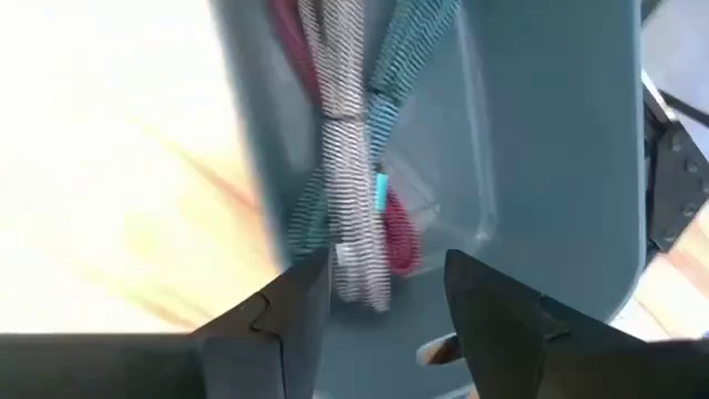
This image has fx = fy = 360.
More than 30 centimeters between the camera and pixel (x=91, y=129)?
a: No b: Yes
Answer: a
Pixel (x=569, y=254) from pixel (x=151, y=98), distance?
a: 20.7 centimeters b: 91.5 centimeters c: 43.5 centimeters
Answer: a
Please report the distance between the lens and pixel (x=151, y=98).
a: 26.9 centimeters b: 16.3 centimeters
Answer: b
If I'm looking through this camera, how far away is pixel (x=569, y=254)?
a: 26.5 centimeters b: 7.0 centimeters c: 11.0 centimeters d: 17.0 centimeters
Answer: d
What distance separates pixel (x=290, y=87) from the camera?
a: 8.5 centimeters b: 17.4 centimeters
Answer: b
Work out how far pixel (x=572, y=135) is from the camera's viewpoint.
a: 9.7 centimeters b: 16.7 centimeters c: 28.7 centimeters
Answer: b
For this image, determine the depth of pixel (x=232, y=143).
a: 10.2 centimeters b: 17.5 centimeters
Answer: b
